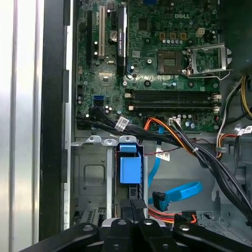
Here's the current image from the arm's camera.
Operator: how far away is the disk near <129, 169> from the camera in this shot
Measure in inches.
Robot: Depth: 8.2 in.
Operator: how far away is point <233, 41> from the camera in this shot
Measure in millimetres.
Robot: Its depth is about 337 mm.
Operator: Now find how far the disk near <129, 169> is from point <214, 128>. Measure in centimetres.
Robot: Estimated: 21.4 cm.
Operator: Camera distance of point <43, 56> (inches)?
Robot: Roughly 7.5 in.
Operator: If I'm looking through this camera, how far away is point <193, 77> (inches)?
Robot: Roughly 14.2 in.
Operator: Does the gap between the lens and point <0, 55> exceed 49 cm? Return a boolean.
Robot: false
